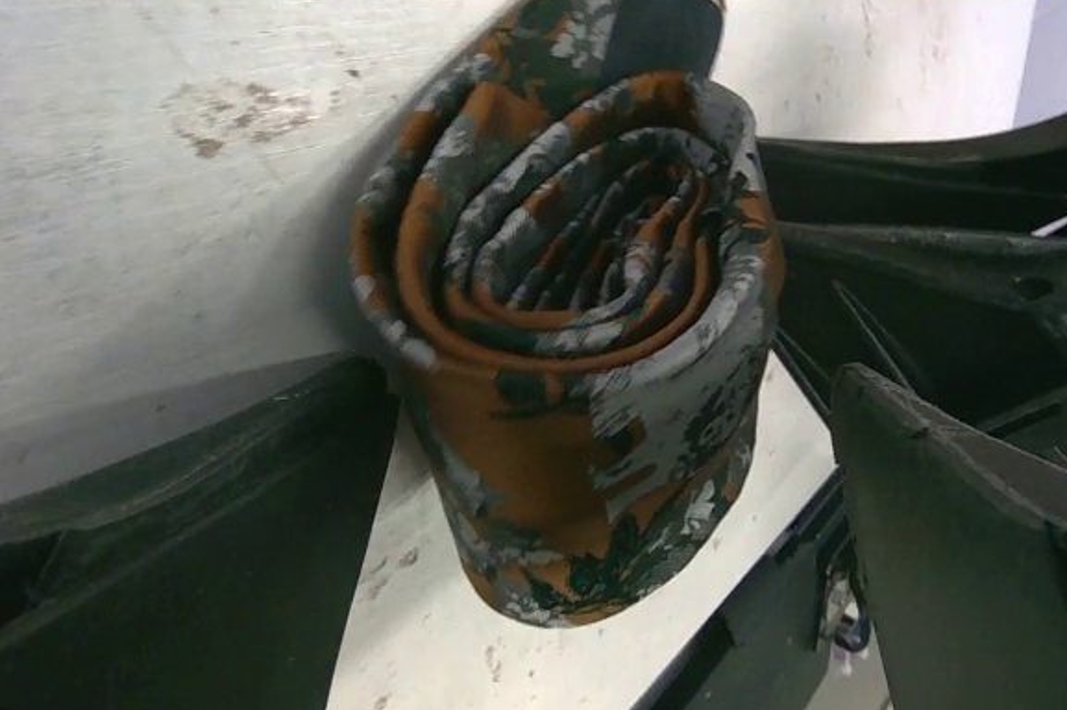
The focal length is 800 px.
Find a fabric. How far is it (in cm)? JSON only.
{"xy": [568, 256], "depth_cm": 15.2}
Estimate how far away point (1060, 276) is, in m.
0.181
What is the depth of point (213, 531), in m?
0.087
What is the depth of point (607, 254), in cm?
15.2
